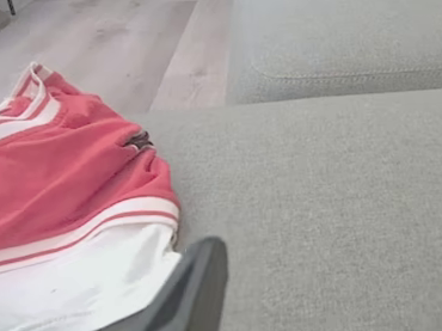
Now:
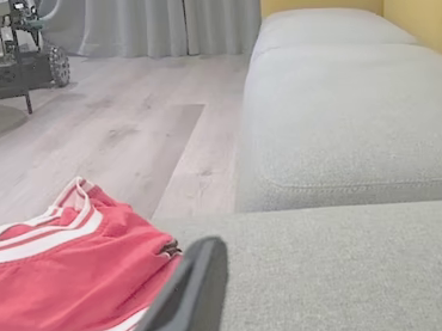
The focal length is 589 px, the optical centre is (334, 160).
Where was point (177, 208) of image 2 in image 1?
[167, 109]
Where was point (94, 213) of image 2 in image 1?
[51, 101]
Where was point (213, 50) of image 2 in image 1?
out of view
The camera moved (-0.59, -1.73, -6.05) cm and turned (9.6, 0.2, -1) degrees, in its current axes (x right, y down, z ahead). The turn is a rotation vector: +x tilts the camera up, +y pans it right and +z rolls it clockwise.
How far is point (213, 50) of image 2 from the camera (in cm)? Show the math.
Match in image 1: out of view, so can't triangulate
Depth ≈ 375.8 cm
